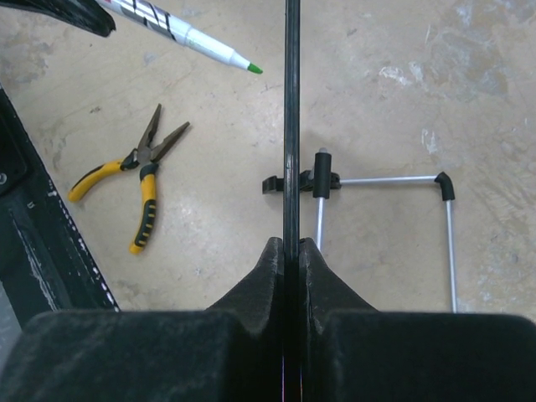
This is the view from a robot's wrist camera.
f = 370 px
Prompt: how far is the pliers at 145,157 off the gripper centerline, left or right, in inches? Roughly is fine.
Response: My estimate is 6 inches left.

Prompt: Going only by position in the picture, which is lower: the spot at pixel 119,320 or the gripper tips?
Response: The spot at pixel 119,320 is lower in the picture.

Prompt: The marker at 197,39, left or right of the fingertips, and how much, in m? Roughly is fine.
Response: From here, 0.04 meters left.

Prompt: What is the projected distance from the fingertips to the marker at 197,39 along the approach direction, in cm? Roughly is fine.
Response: 8 centimeters along the approach axis.

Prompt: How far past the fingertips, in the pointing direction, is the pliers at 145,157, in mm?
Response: 224 millimeters forward.

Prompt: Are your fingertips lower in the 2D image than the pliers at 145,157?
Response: Yes.

